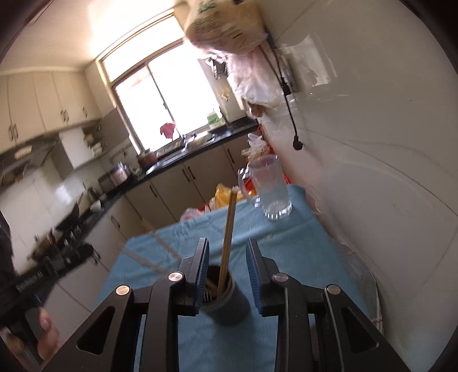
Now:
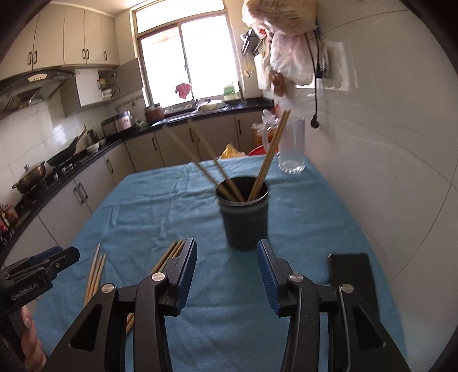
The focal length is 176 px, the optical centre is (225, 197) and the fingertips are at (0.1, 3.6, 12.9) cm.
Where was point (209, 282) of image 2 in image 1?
[199, 355]
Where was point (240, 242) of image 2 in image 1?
[224, 320]
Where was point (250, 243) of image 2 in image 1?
[235, 319]
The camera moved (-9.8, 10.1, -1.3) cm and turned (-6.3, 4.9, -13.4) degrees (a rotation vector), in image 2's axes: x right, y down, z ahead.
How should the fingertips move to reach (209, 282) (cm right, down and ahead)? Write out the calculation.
In image 1: (199, 355)
Lens distortion: too large to triangulate
Depth ≈ 24.2 cm
Right of the camera ≈ -2.4 cm
Down from the camera ≈ 12.6 cm
From the fingertips = (right, down, depth) - fingertips = (-2.4, 12.6, 24.2) - (0.1, 3.6, 12.9) = (-2.5, 9.0, 11.3) cm
Between the fingers? no
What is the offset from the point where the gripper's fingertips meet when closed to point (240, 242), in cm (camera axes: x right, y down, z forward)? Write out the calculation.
In image 1: (224, 320)
Lens distortion: too large to triangulate
Depth ≈ 27.2 cm
Right of the camera = (x - centre x) · depth / focal length = (240 - 225) · 27.2 / 176 = 2.3 cm
Down from the camera = (y - centre y) · depth / focal length = (242 - 197) · 27.2 / 176 = 7.0 cm
From the fingertips = (right, down, depth) - fingertips = (2.3, 7.0, 27.2) - (0.1, 3.6, 12.9) = (2.2, 3.4, 14.3) cm
Between the fingers? no
